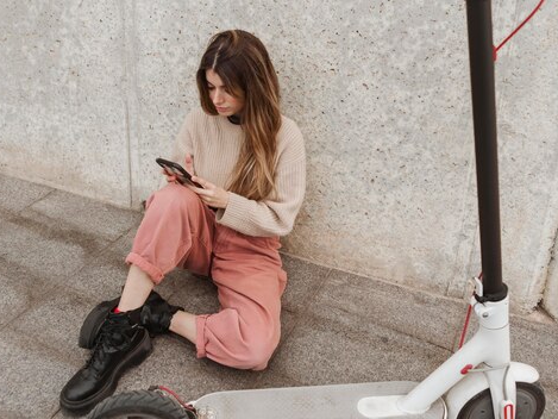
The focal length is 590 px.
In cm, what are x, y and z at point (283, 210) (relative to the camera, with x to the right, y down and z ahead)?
(2, 0, 227)

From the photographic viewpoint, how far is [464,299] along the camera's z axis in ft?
8.58

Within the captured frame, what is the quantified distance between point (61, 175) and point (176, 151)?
4.09 feet

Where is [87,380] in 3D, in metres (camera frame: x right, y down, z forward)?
(-0.66, 0.59, 2.06)

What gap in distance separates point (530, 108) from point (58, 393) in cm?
200

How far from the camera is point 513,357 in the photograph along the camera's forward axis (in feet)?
7.62

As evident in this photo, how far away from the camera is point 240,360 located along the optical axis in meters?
2.14

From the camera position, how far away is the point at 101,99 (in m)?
3.06

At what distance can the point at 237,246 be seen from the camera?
2.45 meters

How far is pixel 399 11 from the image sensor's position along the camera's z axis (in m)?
2.22

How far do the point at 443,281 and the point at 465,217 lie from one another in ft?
1.16

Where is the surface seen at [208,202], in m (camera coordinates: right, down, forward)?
(-0.26, -0.02, 2.22)

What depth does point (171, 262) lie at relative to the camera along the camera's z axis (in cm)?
219

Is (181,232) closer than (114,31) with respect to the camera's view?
Yes

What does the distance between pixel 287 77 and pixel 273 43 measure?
0.16m

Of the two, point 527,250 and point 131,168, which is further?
point 131,168

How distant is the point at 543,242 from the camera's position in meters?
2.35

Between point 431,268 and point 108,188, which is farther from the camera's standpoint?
point 108,188

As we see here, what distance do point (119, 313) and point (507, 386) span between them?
135 cm

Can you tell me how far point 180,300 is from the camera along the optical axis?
8.58ft

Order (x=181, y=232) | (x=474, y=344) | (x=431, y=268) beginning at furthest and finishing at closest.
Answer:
(x=431, y=268) > (x=181, y=232) > (x=474, y=344)

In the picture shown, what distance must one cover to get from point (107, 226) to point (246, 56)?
57.1 inches

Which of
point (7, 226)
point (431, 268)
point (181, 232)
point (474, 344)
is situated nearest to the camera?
point (474, 344)
